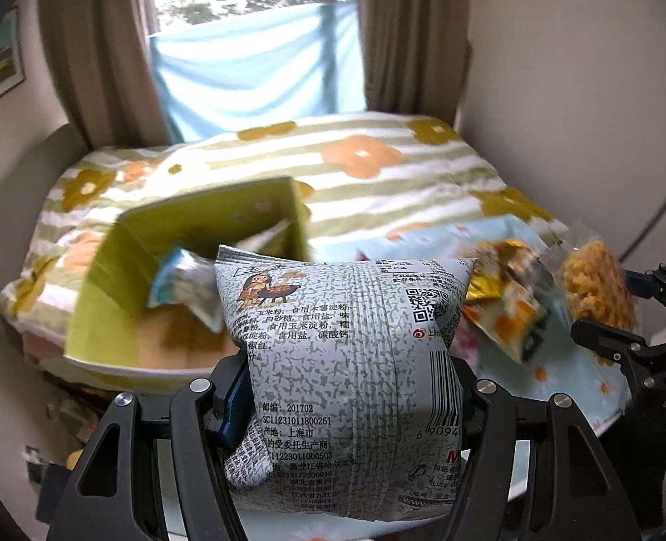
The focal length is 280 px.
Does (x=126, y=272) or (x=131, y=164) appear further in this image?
(x=131, y=164)

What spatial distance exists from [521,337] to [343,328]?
30.9 centimetres

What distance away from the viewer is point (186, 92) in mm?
1101

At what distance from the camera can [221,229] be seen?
39.4 centimetres

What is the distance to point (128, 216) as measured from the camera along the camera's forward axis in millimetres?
338

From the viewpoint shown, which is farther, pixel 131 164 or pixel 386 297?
pixel 131 164

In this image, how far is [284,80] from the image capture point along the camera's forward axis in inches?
46.88

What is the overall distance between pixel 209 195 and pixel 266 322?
0.328 metres

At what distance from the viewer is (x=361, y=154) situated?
0.940m

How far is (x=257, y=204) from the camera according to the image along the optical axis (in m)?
0.372

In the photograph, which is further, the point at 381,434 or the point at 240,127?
the point at 240,127

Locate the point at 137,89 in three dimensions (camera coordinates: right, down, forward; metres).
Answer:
(-0.986, -0.882, 0.897)

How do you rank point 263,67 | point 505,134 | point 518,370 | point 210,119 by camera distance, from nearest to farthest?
point 518,370, point 505,134, point 263,67, point 210,119

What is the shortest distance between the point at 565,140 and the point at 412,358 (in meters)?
1.026

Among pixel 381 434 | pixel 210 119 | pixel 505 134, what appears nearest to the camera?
pixel 381 434

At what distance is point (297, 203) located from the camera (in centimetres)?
33.5

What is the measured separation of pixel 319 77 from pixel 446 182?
3.052 ft

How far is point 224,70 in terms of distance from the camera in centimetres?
106.2

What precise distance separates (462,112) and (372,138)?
61.2cm

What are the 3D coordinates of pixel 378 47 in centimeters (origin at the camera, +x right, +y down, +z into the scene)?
(19.7, -102.6, 96.7)

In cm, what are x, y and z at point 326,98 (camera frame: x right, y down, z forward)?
(-4.4, -94.1, 131.4)

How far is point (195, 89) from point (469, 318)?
1.563 meters

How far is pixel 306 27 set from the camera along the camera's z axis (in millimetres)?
977
